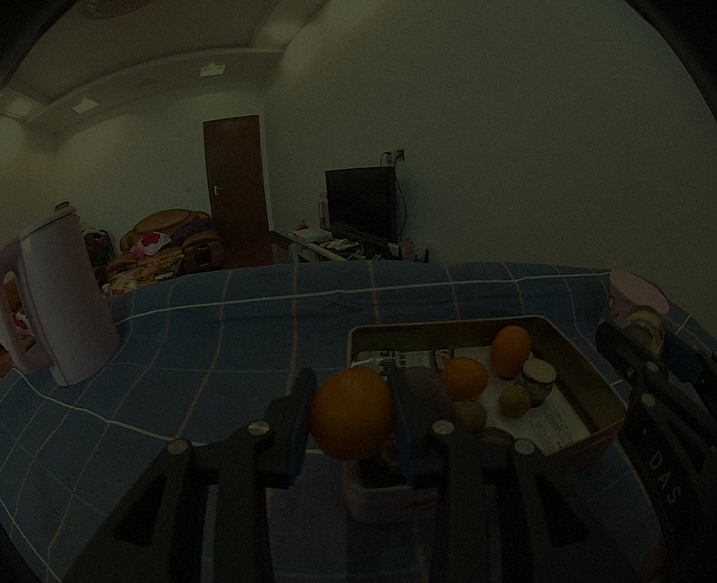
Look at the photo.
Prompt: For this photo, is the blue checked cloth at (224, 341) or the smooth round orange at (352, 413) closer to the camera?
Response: the smooth round orange

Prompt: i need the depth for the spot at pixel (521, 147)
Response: around 32.3 inches

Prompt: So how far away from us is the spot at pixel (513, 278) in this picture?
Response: around 11.9 inches

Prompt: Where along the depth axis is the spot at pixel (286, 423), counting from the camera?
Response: around 3.1 inches

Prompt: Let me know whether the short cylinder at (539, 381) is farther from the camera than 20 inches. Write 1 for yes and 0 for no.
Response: 0

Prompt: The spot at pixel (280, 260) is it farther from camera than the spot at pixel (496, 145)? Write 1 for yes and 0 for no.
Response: 1

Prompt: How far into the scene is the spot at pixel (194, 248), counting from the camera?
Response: around 107.2 inches

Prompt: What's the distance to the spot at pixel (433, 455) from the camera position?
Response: around 2.8 inches

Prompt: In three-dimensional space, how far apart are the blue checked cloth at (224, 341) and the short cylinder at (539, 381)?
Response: around 12.4 inches

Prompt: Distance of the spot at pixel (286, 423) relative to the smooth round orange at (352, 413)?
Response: around 0.9 inches

